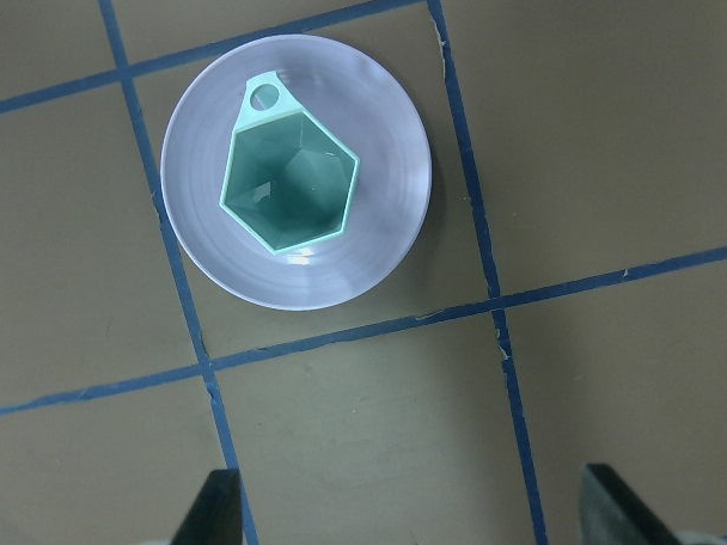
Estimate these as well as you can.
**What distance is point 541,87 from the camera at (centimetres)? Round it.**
Maybe 42 centimetres.

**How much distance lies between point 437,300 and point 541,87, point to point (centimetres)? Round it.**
approx 18 centimetres

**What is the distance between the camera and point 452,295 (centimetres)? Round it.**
45 centimetres, roughly.

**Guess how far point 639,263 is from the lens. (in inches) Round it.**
The depth is 17 inches.

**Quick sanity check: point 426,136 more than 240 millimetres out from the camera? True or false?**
true

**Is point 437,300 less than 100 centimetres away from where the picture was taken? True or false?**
true

